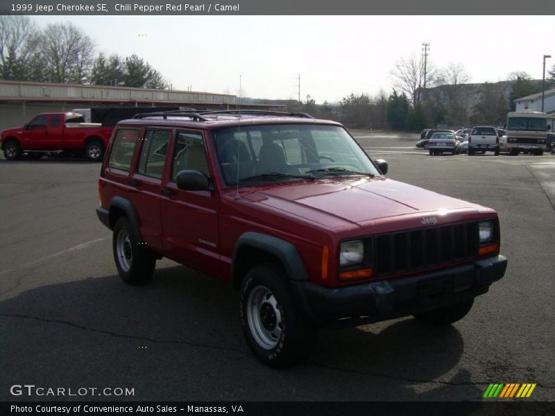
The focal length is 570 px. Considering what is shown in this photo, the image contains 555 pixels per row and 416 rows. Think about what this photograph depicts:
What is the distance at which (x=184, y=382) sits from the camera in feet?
13.4

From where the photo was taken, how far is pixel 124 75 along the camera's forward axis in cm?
6444

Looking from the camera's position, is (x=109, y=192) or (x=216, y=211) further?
(x=109, y=192)

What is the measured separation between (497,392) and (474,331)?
1148 millimetres

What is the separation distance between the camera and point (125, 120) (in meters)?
6.99

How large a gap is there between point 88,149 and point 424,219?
917 inches

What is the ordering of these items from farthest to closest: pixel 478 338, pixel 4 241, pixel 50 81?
pixel 50 81
pixel 4 241
pixel 478 338

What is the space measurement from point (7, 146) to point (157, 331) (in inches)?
953

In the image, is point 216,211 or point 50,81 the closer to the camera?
point 216,211

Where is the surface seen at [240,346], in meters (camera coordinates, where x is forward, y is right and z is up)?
(4.79, -0.31, -1.16)

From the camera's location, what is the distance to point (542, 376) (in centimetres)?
409

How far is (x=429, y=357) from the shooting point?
14.7 feet

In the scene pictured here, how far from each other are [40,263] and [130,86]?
5890cm

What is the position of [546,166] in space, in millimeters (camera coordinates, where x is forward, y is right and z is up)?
(21281, 9991, 1560)

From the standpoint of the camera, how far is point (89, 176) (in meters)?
19.1

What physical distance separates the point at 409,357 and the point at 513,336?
3.37ft

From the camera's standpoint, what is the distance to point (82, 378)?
4.17 metres

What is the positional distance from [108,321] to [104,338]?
443 mm

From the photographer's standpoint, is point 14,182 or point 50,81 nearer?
point 14,182

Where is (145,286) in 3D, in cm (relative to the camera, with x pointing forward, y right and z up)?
(660, -152, -91)

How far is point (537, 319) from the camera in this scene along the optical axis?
5246 millimetres

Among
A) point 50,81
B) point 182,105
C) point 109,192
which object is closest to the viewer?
point 109,192

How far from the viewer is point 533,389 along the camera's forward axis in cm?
391
